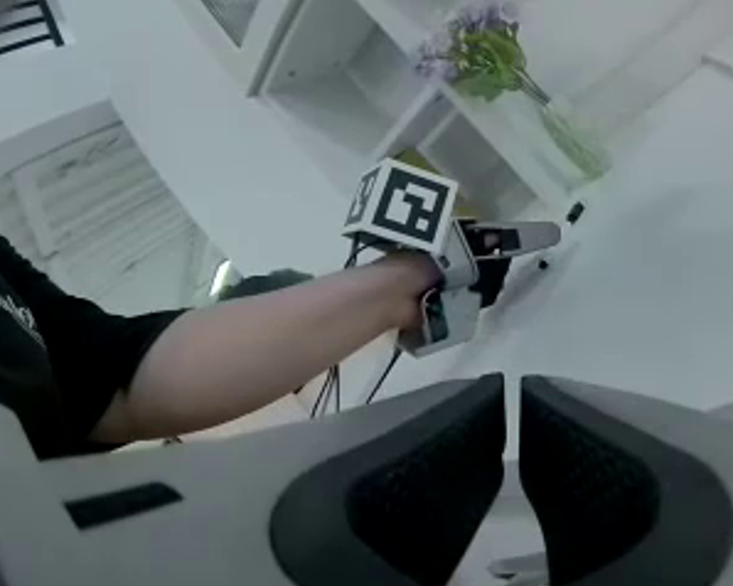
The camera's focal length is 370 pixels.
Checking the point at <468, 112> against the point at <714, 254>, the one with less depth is the point at <714, 254>.
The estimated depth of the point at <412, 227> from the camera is 295 mm.
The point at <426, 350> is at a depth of 349 mm.
